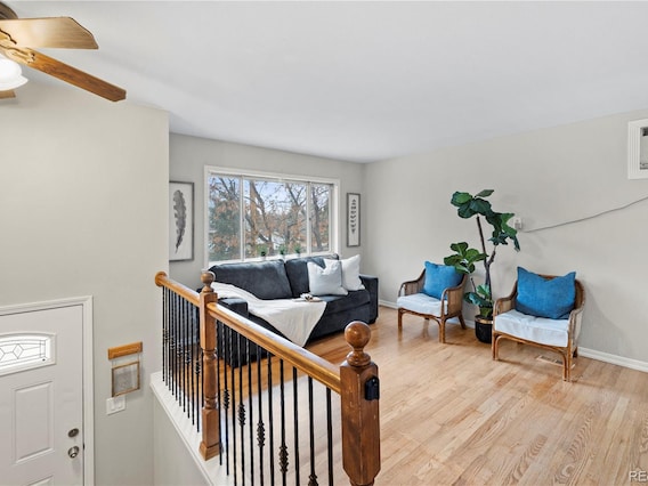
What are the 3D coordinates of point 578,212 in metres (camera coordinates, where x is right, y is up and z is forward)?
(2.72, 0.32, 3.34)

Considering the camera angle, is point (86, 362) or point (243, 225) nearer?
point (86, 362)

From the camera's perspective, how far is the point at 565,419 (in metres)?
2.27

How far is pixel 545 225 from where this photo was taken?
3.59 meters

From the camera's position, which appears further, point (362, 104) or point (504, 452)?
point (362, 104)

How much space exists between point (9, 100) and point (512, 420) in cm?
418

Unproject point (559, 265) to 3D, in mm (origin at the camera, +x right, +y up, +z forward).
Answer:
(2623, -247, 3495)

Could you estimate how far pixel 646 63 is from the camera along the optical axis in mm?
2112

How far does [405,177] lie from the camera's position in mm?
5084

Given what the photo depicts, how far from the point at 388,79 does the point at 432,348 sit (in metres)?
2.79

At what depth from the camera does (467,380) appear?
2.86 meters

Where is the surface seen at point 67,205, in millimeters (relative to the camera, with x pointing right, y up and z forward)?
(-1932, 281, 2542)

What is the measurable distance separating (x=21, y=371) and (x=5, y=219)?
3.54 ft

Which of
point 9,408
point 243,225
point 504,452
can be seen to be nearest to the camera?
point 504,452

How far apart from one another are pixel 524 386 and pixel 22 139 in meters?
4.33

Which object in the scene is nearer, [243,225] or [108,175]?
[108,175]

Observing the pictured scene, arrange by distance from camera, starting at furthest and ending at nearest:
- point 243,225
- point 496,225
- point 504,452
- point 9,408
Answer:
point 243,225
point 496,225
point 9,408
point 504,452

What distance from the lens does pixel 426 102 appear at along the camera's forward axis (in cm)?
280

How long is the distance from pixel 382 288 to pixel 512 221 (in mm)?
2379

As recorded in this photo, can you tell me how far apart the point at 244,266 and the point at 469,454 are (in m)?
3.01

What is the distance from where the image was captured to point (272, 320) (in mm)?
3272

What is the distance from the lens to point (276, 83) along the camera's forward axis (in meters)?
2.45

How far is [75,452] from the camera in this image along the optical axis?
2597mm
